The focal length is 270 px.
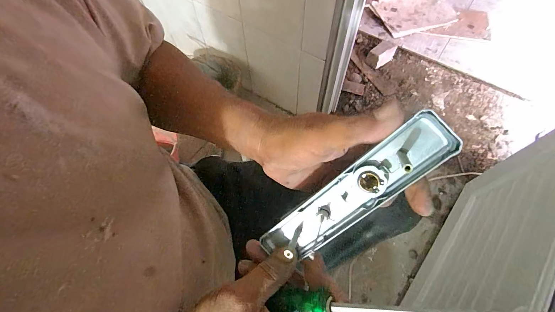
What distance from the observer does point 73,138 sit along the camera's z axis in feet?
0.553

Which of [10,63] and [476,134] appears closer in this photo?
[10,63]

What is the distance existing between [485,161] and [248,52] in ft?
3.365

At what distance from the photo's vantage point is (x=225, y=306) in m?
0.202

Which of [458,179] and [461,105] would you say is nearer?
[458,179]

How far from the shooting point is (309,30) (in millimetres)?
840

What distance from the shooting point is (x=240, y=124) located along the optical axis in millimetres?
264

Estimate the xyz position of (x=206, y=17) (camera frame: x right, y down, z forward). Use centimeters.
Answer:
(-28.0, -54.7, 105.7)

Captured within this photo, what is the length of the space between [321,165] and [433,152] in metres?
0.099

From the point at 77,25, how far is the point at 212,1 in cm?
91.4

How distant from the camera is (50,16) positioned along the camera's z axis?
0.168 metres

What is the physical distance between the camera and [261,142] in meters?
0.247

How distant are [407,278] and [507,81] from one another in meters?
1.178

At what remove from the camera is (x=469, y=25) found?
4.485 feet

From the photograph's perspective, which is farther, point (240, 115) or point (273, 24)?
point (273, 24)

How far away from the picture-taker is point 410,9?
140.4 cm

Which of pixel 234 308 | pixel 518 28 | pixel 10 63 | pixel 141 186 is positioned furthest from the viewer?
pixel 518 28

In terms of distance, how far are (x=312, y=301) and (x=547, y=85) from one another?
1.738m

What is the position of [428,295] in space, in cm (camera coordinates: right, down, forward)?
(44.5, 41.3, 78.7)

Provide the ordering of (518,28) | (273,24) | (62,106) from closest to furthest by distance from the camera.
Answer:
(62,106) < (273,24) < (518,28)

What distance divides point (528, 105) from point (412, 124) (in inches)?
54.46

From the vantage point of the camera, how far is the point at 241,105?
273 millimetres

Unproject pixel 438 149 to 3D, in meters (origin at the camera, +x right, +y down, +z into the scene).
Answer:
(0.117, -0.005, 0.193)
